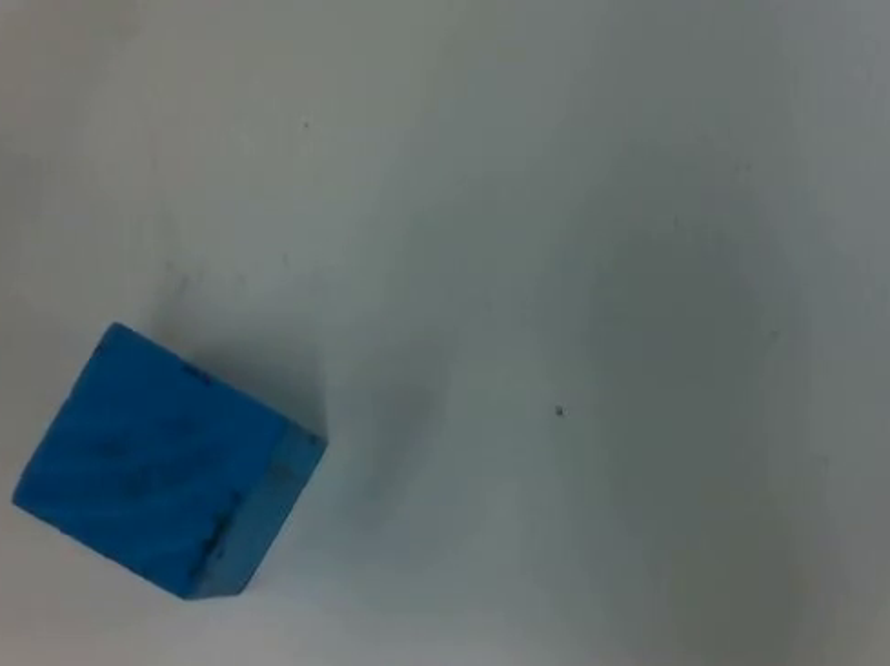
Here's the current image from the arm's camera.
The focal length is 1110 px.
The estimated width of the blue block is 0.063 metres.
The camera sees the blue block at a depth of 0.261 metres.
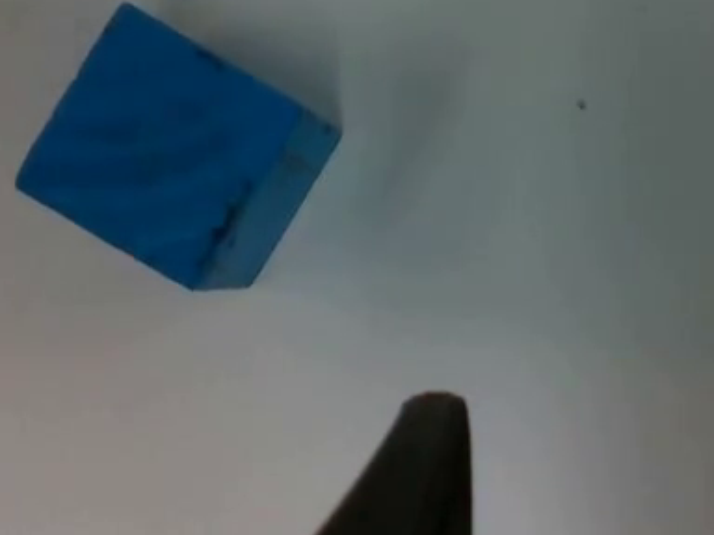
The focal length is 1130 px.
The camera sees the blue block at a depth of 0.259 metres.
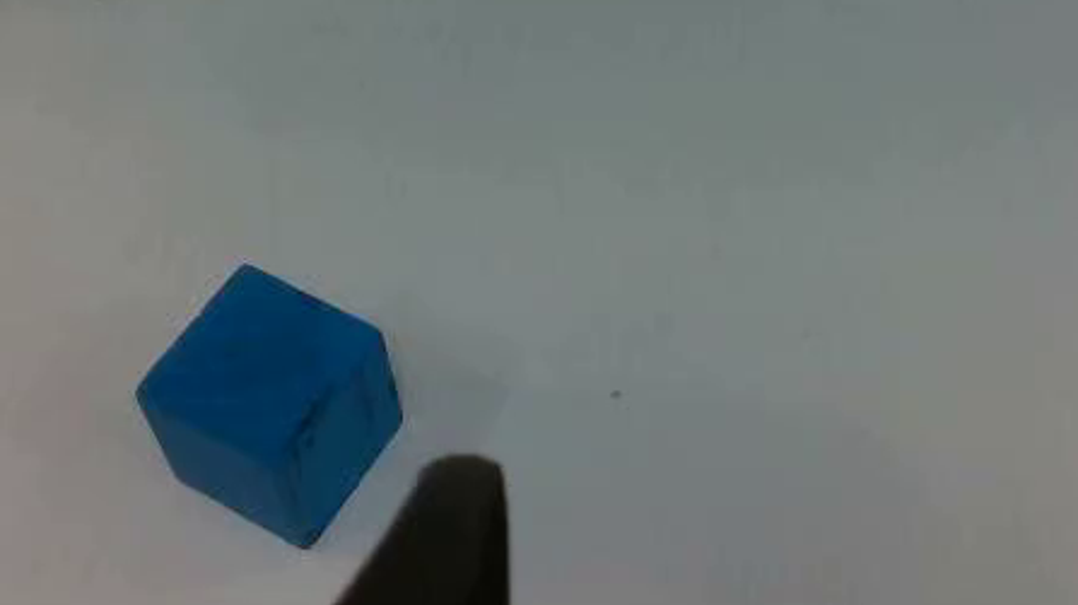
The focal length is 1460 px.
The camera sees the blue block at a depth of 0.394 metres.
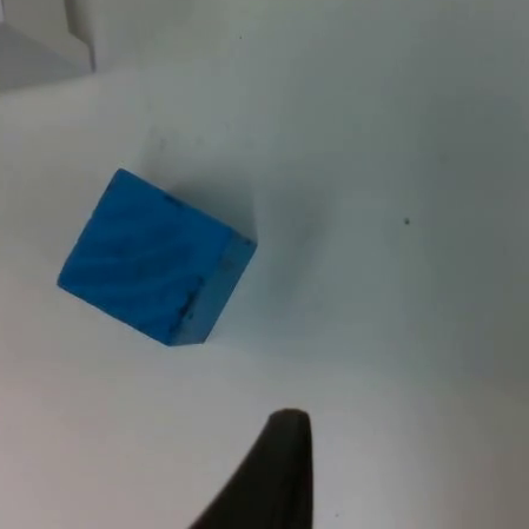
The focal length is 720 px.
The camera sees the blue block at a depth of 0.263 metres.
